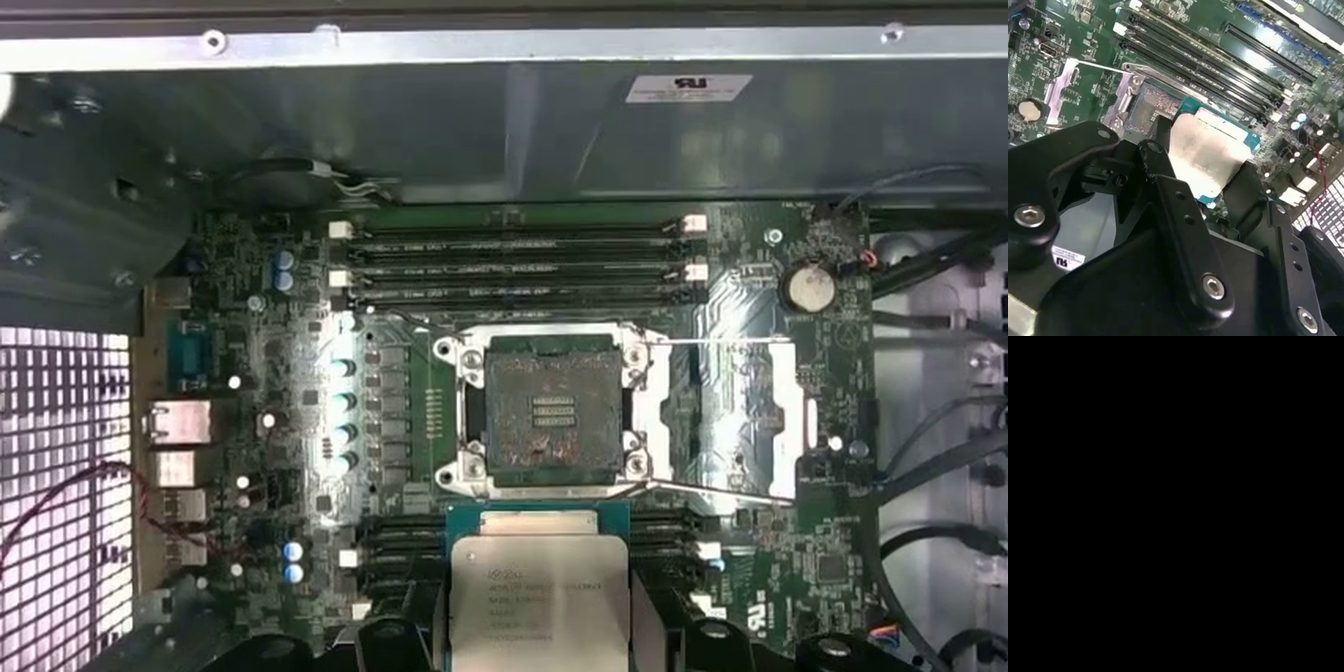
<question>Could you work out the distance between the point at (x=1234, y=209) and the socket located at (x=1149, y=105), in centimetres? Format: JSON</question>
<answer>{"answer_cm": 14.9}</answer>
<question>Guess how far the socket located at (x=1149, y=105) is from the lens. Measure in centimetres. Format: JSON</question>
<answer>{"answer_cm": 25.6}</answer>
<question>So how far away from us is the point at (x=1083, y=19) in this picture, in centimetres? Format: JSON</question>
<answer>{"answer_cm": 22.2}</answer>
<question>I want to know how far the point at (x=1304, y=152) is from the camera. Measure in centimetres. Format: JSON</question>
<answer>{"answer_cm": 27.8}</answer>
<question>How much farther into the scene does the point at (x=1061, y=24) lie than the point at (x=1234, y=209), in centimetres? Format: JSON</question>
<answer>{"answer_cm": 8.4}</answer>
<question>In the actual world, the point at (x=1054, y=12) is how far from the point at (x=1061, y=24), in centimetres? Format: JSON</question>
<answer>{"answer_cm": 0.9}</answer>
